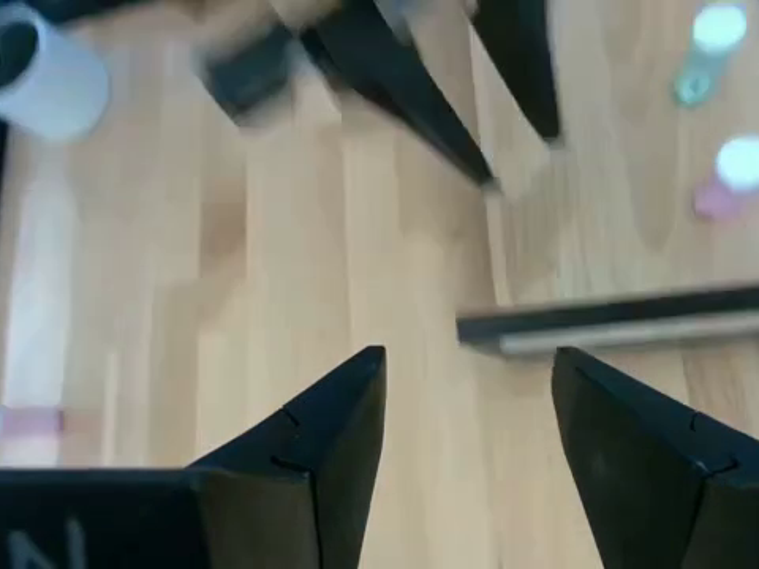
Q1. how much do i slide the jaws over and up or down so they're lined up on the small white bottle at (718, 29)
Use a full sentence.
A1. Lining the jaws up with the small white bottle at (718, 29) requires a translation of 15.2 cm right and 9.5 cm up.

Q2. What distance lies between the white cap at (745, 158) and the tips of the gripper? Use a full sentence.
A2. The distance separating the white cap at (745, 158) from the fingertips is 23.3 cm.

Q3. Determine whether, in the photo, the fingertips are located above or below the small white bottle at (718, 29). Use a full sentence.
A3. The fingertips appear below the small white bottle at (718, 29) in the photo.

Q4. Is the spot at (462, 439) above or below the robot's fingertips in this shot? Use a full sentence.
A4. In the shot, the spot at (462, 439) is below the robot's fingertips.

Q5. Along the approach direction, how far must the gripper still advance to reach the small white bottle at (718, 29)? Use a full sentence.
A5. The gripper's remaining advance to be level with the small white bottle at (718, 29) is 21.4 cm.

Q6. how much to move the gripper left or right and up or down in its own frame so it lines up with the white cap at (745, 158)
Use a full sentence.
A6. The alignment correction needed for the white cap at (745, 158) in gripper coordinates is 15.5 cm right and 3.0 cm up.

